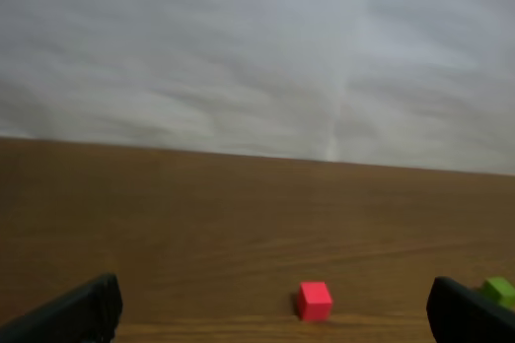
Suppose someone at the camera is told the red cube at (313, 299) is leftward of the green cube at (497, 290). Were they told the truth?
yes
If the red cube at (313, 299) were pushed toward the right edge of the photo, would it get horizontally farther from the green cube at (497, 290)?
no
